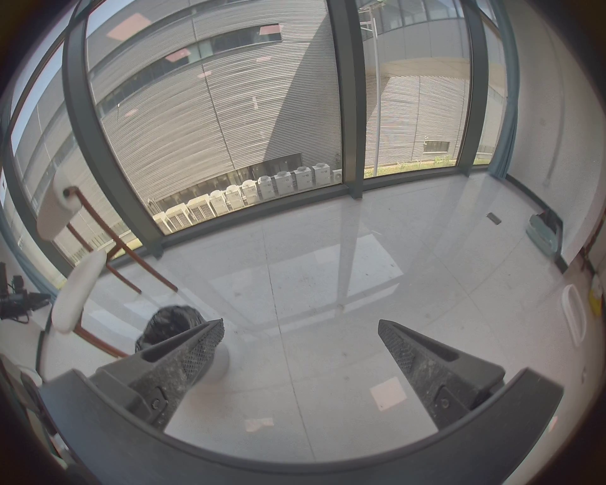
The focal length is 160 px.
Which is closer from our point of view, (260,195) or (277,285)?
(277,285)

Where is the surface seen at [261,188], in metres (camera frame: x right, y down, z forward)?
(-0.255, -0.346, 0.973)

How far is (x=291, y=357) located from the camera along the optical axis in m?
0.477

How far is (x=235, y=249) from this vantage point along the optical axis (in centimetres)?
86.2

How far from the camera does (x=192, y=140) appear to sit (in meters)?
0.687

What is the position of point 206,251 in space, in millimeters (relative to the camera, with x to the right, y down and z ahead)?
(-571, 47, 892)

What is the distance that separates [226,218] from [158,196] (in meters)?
0.500

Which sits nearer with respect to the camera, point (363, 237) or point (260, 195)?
point (363, 237)

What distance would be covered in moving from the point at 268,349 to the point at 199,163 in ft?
3.237

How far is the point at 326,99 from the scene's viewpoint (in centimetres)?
68.8

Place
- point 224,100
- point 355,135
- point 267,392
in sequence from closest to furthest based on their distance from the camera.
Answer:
point 267,392, point 224,100, point 355,135

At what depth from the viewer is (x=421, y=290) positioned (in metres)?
0.533

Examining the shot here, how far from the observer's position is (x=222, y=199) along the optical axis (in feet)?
3.150

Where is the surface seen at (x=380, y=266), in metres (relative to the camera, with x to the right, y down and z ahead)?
(0.335, 0.095, 0.651)

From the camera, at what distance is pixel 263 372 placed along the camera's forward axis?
45.1 centimetres

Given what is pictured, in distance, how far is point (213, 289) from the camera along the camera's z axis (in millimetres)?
703

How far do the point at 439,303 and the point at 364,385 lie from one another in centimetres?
40.2

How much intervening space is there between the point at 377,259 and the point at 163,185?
4.180 feet

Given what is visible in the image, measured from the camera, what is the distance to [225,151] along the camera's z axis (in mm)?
780

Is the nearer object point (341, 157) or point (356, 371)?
point (356, 371)

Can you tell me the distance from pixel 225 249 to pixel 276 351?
615mm

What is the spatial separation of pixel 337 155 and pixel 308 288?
799mm

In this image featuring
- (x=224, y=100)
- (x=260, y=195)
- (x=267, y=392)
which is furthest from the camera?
(x=260, y=195)
